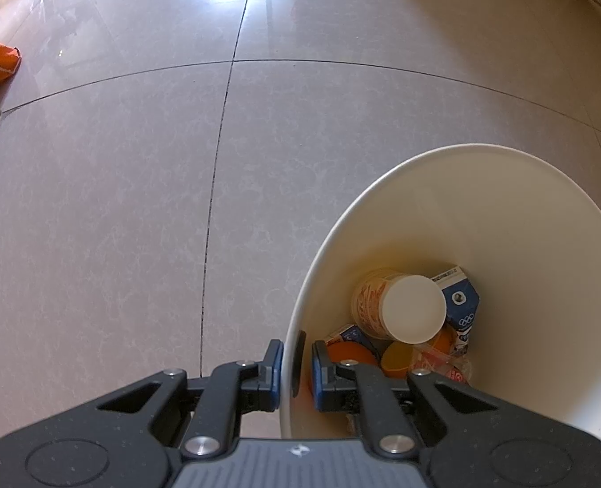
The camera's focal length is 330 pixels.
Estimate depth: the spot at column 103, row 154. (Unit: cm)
Approx. 41.0 cm
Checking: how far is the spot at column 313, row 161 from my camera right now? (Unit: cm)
Approx. 41.6 cm
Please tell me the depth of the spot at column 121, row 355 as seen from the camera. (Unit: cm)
Approx. 34.6 cm
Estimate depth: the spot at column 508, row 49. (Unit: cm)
Approx. 51.5 cm
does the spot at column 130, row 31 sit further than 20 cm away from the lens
Yes
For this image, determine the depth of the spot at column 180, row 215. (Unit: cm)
Approx. 39.1 cm
